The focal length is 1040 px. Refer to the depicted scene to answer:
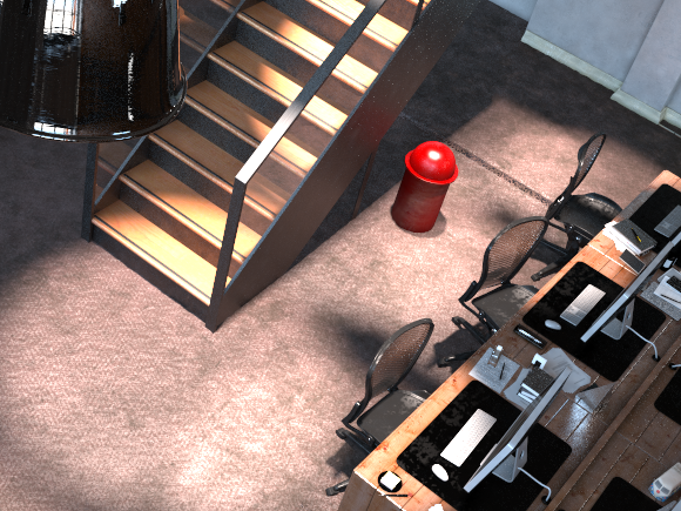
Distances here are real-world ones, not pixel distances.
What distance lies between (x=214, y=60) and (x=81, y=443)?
275 cm

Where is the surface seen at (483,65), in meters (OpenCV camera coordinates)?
(1.38, -1.83, 10.11)

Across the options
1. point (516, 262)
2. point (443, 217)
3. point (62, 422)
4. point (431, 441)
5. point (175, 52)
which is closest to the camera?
point (175, 52)

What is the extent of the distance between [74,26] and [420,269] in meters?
6.06

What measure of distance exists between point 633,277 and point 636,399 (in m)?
1.22

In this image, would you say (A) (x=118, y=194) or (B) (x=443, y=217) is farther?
(B) (x=443, y=217)

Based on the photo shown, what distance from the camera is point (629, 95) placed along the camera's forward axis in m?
10.1

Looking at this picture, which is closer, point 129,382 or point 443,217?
point 129,382

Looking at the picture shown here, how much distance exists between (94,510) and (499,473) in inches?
87.0

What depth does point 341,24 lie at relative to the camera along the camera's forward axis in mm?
7054

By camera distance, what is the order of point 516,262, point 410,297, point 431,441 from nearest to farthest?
1. point 431,441
2. point 516,262
3. point 410,297

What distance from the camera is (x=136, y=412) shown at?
620cm

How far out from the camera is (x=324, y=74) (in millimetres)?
6078

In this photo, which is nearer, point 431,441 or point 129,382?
point 431,441

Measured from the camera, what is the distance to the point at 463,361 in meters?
7.13

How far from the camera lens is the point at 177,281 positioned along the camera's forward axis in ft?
22.3

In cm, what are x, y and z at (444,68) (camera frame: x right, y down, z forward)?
(98, -176, 989)

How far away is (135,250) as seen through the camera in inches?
272

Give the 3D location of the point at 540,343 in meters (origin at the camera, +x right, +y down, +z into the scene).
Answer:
(1.22, 0.54, 6.36)

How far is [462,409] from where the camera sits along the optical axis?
229 inches

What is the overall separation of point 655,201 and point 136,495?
4.36 metres

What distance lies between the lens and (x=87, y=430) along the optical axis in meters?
6.03

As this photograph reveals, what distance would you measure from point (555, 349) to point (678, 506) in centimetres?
158
